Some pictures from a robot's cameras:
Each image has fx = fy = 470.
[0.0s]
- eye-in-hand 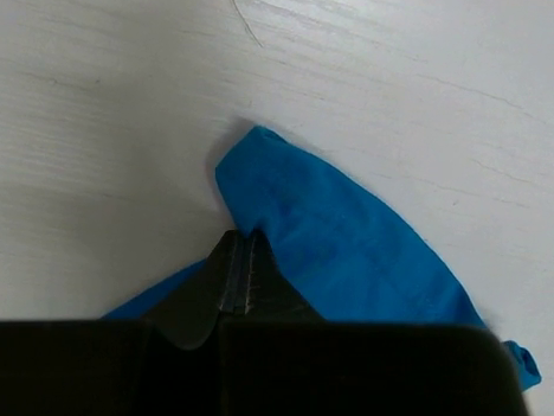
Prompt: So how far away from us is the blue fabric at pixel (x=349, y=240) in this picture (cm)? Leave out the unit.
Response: 15.5

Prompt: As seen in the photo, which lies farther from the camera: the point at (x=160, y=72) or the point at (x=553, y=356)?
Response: point at (x=553, y=356)

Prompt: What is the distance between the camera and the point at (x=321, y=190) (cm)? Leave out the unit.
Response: 14.4

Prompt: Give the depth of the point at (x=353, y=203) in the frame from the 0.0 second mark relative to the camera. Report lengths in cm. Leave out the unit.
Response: 14.9

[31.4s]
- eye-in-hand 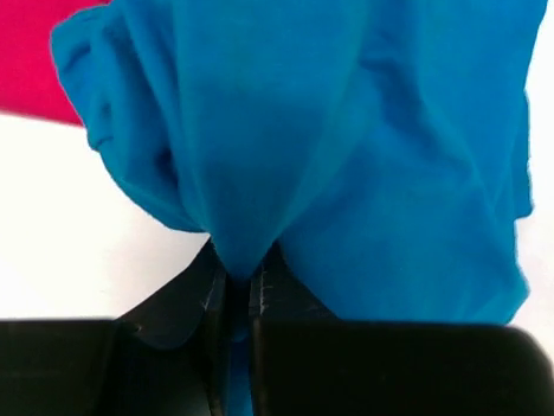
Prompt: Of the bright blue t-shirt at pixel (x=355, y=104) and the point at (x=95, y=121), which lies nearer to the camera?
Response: point at (x=95, y=121)

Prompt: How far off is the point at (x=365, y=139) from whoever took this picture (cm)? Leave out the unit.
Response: 15.7

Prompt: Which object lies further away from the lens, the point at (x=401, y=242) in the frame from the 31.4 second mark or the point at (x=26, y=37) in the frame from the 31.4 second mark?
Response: point at (x=26, y=37) in the frame from the 31.4 second mark

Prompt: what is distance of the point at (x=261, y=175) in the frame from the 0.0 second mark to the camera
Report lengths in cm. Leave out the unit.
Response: 13.9

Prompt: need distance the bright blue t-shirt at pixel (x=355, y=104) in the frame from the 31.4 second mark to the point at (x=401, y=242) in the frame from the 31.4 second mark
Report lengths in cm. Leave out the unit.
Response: 5.2

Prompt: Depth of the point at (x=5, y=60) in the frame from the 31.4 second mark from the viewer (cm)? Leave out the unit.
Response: 23.9

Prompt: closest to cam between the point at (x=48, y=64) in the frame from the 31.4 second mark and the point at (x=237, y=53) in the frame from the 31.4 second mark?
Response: point at (x=237, y=53) in the frame from the 31.4 second mark

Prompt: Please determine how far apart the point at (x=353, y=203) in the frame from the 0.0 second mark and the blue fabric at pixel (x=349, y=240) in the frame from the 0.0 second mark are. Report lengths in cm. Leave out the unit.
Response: 1.4

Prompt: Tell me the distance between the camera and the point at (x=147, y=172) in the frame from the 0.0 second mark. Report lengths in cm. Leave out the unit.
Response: 13.6

